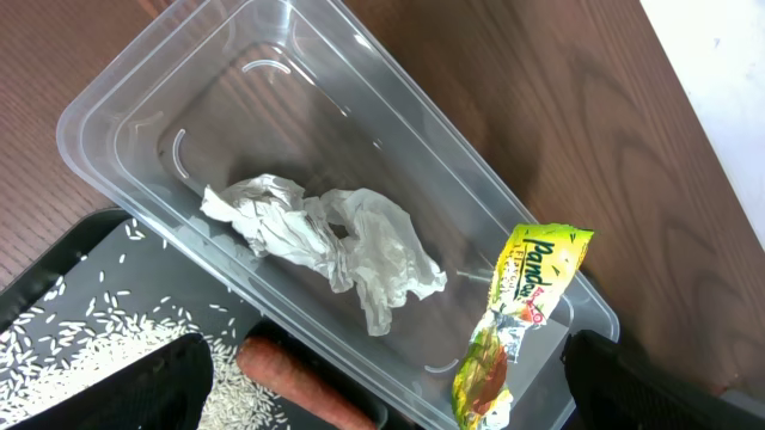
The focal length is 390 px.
Query: I need to line up with the wrapper located at column 545, row 249. How far sideways, in m? Return JSON. Use signs: + is right.
Result: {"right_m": 0.095}
Query: Along the direction of approach, how far does the wrapper located at column 545, row 249 lie ahead of the tips, in m? Return JSON.
Result: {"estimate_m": 0.127}
